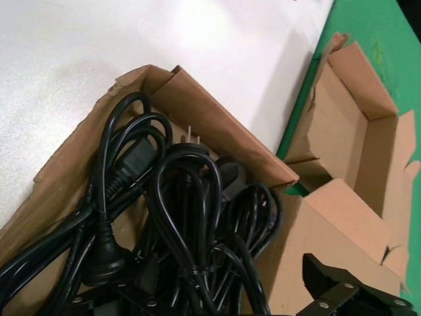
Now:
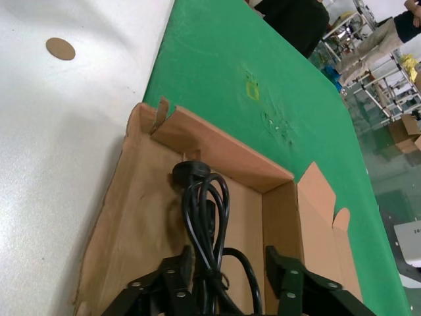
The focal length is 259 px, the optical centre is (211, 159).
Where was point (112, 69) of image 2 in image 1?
[310, 12]
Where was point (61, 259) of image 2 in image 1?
[286, 95]
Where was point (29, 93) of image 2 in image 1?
[280, 13]
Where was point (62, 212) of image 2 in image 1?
[287, 75]
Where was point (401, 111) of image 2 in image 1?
out of view
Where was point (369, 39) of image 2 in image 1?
out of view
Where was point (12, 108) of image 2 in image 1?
[274, 18]
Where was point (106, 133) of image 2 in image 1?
[304, 47]
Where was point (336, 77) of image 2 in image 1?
out of view
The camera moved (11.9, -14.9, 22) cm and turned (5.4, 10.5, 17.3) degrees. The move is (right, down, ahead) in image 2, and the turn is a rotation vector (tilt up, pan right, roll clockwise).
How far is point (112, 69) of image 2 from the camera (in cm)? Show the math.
Match in image 1: (310, 12)
Lens distortion: small
Corrected for the turn = (310, 12) rotated by (-5.4, -10.5, -17.3) degrees = (216, 33)
Shift in x = 216 − 112 = 104 px
Pixels from centre = 216 − 211 = 5 px
Depth = (focal length × move right − pixels from centre × move ahead) / shift = (259 × 11.9 − 5 × 22) / 104 = (3082.1 − 110) / 104 = 2972.1 / 104 = 28.6 cm
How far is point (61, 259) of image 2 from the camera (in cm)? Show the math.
Match in image 1: (286, 95)
Lens distortion: small
Corrected for the turn = (286, 95) rotated by (-5.4, -10.5, -17.3) degrees = (219, 110)
Shift in x = 219 − 61 = 158 px
Pixels from centre = 219 − 211 = 8 px
Depth = (focal length × move right − pixels from centre × move ahead) / shift = (259 × 11.9 − 8 × 22) / 158 = (3082.1 − 176) / 158 = 2906.1 / 158 = 18.4 cm
